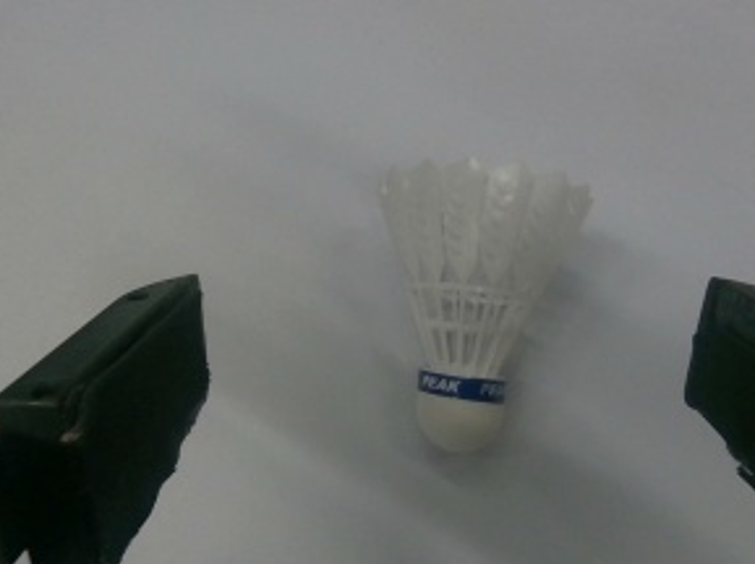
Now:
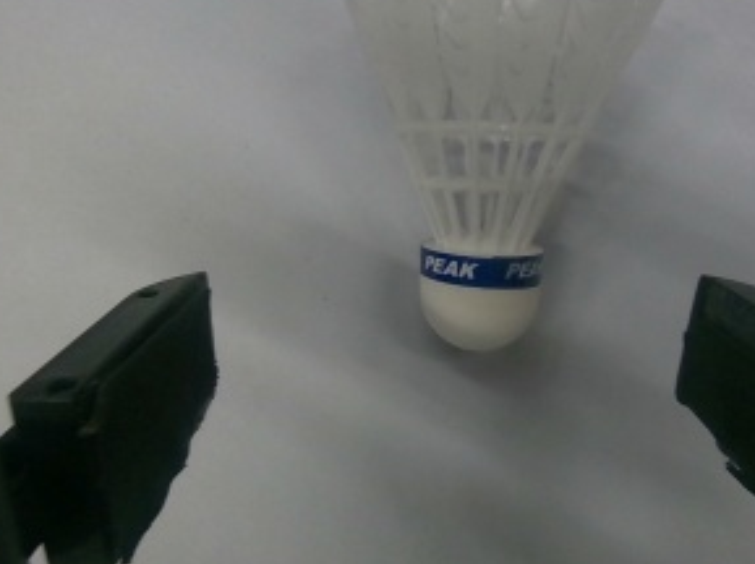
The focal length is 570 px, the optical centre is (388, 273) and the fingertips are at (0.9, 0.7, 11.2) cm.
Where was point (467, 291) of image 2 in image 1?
[452, 401]
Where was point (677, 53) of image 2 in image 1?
[602, 254]
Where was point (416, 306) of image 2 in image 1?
[412, 417]
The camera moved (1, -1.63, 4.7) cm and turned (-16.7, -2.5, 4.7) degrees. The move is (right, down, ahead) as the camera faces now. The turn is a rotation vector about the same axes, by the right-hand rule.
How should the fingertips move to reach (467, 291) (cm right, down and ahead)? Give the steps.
Match in image 1: (452, 401)
Lens distortion: small
Without the rotation = (452, 401) rotated by (16.7, 2.5, -4.7) degrees = (479, 227)
Disparity in y = 227 − 291 = -64 px
Pixels from centre = 227 − 273 = -46 px
Depth = (focal length × move down − pixels from centre × move ahead) / disparity = (570 × (-1.63) − (-46) × 4.7) / (-64) = (-929.1 − (-216.2)) / (-64) = -712.9 / (-64) = 11.1 cm
Right of the camera = (x − centre x) × depth / focal length = (467 − 388) × 11.1 / 570 = 1.5 cm
Down from the camera = (y − centre y) × depth / focal length = (291 − 273) × 11.1 / 570 = 0.4 cm
Offset = (right, down, depth) − fingertips = (1.5, 0.4, 11.1) − (0.9, 0.7, 11.2) = (0.6, -0.3, -0.1) cm
Between the fingers? yes
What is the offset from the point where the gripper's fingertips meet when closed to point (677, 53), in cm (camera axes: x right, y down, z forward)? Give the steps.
Match in image 1: (602, 254)
Lens distortion: small
Without the rotation = (602, 254) rotated by (16.7, 2.5, -4.7) degrees = (635, 59)
Disparity in x = 635 − 677 = -42 px
Pixels from centre = 635 − 388 = 247 px
Depth = (focal length × move right − pixels from centre × move ahead) / disparity = (570 × 1 − 247 × 4.7) / (-42) = (570 − 1160.9) / (-42) = -590.9 / (-42) = 14.1 cm
Right of the camera = (x − centre x) × depth / focal length = (677 − 388) × 14.1 / 570 = 7.1 cm
Down from the camera = (y − centre y) × depth / focal length = (53 − 273) × 14.1 / 570 = -5.4 cm
Offset = (right, down, depth) − fingertips = (7.1, -5.4, 14.1) − (0.9, 0.7, 11.2) = (6.2, -6.1, 2.9) cm
Between the fingers? no
